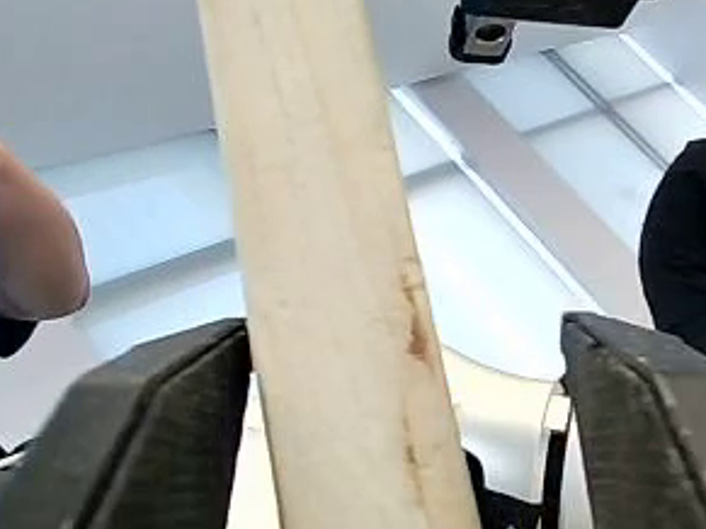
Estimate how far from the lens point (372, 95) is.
96 mm
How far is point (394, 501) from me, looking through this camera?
79 mm
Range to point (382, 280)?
88 mm
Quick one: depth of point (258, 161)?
94 mm
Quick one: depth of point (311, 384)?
85 mm
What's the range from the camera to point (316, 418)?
83 mm
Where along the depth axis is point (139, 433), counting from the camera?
69 mm
